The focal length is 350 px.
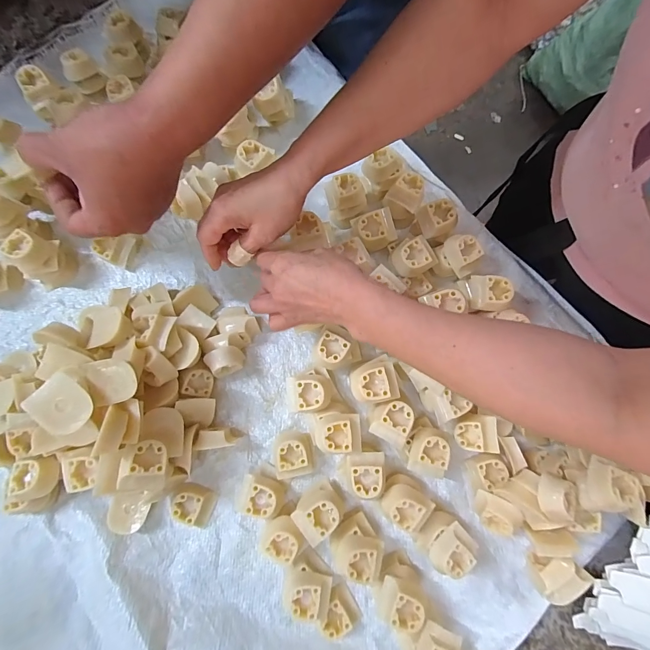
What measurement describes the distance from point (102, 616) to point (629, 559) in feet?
1.75

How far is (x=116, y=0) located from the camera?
476 millimetres

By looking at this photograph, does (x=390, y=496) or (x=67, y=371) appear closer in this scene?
(x=67, y=371)

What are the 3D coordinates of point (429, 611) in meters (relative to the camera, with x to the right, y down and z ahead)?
(0.105, 0.288, 0.351)

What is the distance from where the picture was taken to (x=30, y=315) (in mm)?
416

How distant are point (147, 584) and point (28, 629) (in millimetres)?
136

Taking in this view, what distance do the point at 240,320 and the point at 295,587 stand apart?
269 mm

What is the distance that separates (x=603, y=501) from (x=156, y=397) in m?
0.43

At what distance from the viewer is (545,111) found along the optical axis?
48.55 inches

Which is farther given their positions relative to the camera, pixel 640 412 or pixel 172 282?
pixel 172 282

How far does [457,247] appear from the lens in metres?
0.39

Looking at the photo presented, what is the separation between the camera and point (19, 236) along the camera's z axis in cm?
37.1

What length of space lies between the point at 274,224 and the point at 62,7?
0.52 m

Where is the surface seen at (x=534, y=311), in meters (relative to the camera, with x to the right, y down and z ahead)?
(0.255, -0.016, 0.424)

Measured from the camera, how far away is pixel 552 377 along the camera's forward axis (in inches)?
8.37

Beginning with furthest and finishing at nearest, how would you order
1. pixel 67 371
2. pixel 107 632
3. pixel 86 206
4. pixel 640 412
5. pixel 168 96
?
pixel 107 632
pixel 67 371
pixel 86 206
pixel 168 96
pixel 640 412

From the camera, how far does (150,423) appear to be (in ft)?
1.10

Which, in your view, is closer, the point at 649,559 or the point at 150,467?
the point at 150,467

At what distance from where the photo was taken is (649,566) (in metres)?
0.34

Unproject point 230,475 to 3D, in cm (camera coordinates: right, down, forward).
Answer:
(-10.4, 16.6, 38.4)

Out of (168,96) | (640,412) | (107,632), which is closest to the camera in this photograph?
(640,412)

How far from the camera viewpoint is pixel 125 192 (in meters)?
0.26

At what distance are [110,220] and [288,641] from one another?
1.389ft
